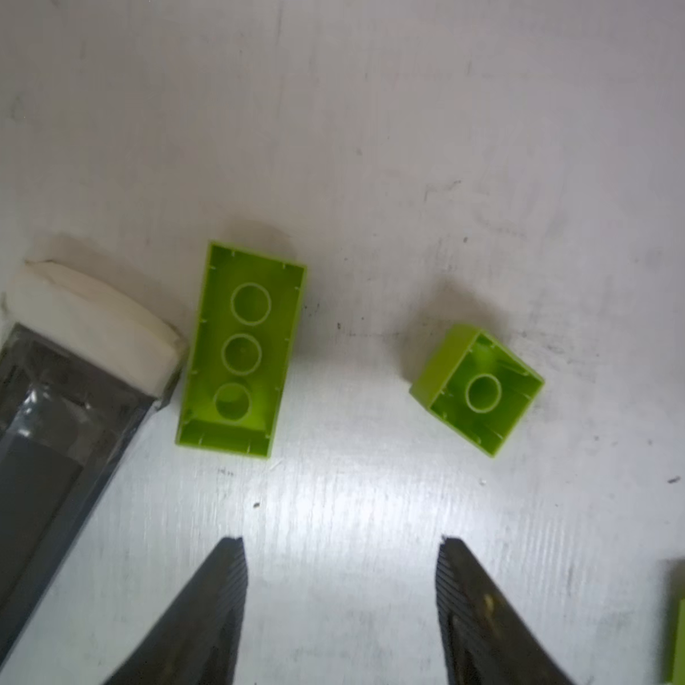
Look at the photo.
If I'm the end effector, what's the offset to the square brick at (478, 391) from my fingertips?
right by 4.7 centimetres, then up by 1.4 centimetres, then forward by 4.9 centimetres
